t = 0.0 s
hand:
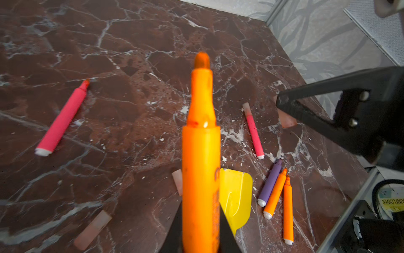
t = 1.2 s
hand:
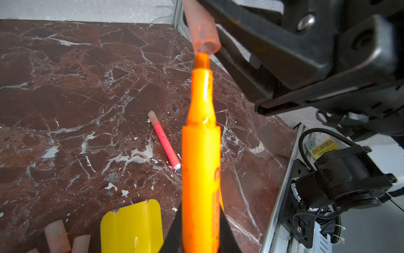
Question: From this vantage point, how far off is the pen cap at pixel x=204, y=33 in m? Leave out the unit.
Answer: 0.076

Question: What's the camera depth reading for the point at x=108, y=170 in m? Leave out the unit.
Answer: 0.230

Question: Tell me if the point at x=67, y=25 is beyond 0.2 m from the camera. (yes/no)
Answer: Yes

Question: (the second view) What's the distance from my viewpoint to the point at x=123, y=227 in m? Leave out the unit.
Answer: 0.182

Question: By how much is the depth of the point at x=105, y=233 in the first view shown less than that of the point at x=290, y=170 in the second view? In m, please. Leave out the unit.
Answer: 0.211

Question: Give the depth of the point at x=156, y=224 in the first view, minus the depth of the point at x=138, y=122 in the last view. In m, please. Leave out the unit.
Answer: -0.101

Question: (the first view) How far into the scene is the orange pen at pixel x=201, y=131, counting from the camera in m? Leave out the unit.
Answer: 0.049

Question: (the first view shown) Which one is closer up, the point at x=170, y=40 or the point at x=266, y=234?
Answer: point at x=266, y=234

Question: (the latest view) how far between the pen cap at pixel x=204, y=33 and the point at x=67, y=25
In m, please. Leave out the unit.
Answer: 0.538

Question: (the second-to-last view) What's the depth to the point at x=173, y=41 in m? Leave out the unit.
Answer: 0.370

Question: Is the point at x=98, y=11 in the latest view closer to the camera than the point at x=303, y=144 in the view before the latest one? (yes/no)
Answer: No

